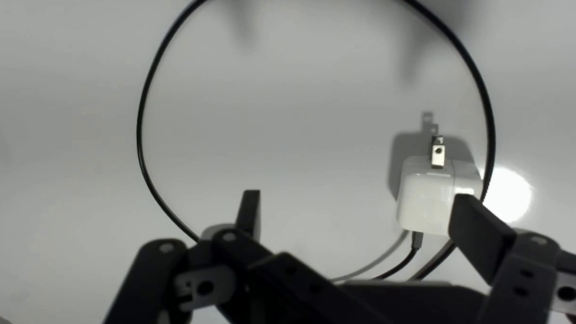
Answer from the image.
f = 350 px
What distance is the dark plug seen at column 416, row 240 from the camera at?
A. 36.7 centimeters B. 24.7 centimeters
B
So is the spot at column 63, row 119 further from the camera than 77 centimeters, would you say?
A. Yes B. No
B
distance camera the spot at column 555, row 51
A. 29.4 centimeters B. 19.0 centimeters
B
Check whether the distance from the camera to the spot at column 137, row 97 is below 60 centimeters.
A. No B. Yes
B
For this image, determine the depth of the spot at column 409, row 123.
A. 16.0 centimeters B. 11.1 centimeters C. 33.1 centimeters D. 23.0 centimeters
D
